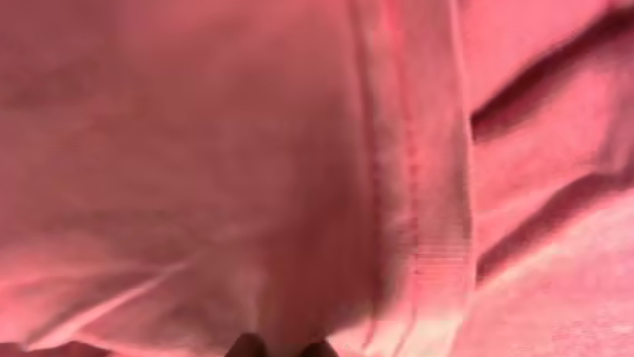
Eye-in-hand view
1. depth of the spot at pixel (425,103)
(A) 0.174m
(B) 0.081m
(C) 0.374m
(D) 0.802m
(B) 0.081m
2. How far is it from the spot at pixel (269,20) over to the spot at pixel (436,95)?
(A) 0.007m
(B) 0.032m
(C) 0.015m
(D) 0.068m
(B) 0.032m
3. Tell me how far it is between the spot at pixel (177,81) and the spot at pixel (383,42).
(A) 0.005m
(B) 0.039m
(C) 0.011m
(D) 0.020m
(B) 0.039m
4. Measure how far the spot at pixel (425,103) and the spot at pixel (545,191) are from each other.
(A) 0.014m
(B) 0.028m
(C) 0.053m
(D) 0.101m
(B) 0.028m
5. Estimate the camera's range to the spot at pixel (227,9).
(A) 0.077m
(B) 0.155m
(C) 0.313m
(A) 0.077m
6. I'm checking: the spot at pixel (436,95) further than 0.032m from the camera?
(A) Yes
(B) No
(A) Yes
